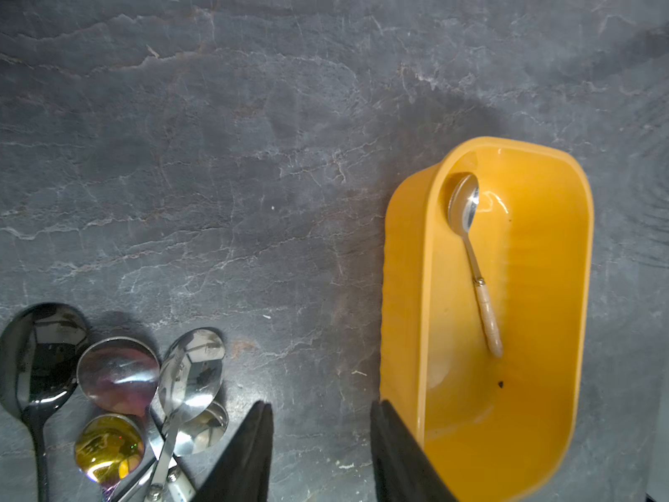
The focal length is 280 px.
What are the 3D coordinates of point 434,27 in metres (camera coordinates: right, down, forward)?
(0.082, -0.173, 0.239)

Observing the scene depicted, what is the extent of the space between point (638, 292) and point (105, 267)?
0.602 metres

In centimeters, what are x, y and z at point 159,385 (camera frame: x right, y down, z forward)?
(-11.1, 8.0, 17.2)

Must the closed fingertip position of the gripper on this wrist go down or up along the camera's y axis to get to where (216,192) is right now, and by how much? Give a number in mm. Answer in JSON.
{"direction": "up", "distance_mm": 87}

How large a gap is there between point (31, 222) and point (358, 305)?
20.8 centimetres

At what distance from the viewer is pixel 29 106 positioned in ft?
0.457

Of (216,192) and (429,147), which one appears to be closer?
(216,192)

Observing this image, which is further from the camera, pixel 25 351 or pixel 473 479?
pixel 473 479

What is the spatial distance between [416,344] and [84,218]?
0.674 ft

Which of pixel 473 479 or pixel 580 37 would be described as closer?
pixel 473 479

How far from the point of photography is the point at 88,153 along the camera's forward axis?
150 mm

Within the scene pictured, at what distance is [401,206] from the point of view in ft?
0.655

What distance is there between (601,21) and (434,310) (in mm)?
359

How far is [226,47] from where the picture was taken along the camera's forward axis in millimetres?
176

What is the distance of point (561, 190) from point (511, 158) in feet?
0.206

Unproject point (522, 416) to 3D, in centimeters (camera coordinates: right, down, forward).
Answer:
(17.1, 14.2, 26.3)

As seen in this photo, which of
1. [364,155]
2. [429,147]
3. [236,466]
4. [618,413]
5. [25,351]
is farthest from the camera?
[618,413]

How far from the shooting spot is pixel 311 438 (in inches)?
8.57

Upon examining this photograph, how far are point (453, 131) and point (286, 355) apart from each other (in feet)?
0.741

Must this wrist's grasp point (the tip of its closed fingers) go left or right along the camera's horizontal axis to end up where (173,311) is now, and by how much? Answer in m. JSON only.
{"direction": "left", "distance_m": 0.098}

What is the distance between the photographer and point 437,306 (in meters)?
0.255

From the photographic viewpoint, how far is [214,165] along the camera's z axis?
6.98 inches

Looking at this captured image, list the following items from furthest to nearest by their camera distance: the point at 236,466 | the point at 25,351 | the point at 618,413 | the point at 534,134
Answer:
the point at 618,413 → the point at 534,134 → the point at 25,351 → the point at 236,466

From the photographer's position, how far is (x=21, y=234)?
0.462ft

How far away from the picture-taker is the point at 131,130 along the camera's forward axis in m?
0.158

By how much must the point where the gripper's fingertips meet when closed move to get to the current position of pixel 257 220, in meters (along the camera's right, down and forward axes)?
(-0.049, -0.071, 0.096)

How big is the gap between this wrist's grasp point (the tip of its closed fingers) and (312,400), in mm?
134
